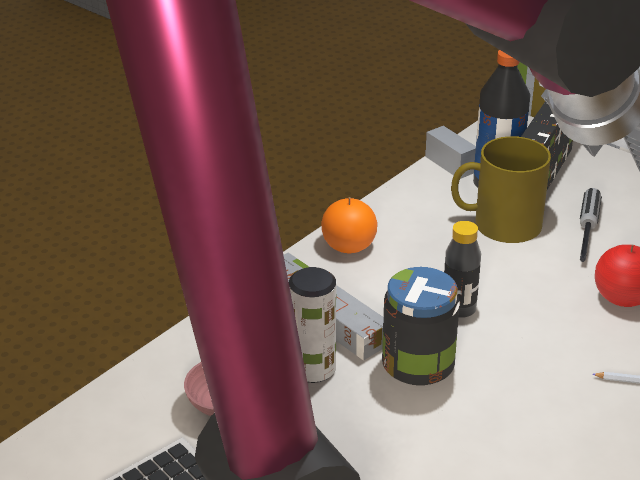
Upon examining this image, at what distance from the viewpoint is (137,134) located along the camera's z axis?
3.07 m

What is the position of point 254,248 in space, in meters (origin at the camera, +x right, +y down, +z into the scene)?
(-0.048, 0.006, 0.895)

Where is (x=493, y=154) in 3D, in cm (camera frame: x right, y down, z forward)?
(23.5, -11.6, 165.3)

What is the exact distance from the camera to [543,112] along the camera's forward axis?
1.72 metres

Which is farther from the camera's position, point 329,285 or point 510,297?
point 510,297

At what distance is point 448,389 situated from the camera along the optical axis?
55.28 inches

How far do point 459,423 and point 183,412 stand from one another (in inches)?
12.20

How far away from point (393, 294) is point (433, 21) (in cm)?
236.3

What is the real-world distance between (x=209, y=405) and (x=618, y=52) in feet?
2.17

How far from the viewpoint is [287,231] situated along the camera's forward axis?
2724 millimetres

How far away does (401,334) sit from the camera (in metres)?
1.37

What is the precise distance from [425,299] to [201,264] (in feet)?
1.65

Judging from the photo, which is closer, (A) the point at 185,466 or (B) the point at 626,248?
(A) the point at 185,466

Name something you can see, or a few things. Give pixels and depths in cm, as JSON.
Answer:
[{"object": "bottle", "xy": [464, 265], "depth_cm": 146.4}, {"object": "block", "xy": [449, 150], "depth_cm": 176.5}]

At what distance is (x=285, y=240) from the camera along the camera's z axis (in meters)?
2.69

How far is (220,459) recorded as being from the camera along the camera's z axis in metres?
1.09

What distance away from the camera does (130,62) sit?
798mm
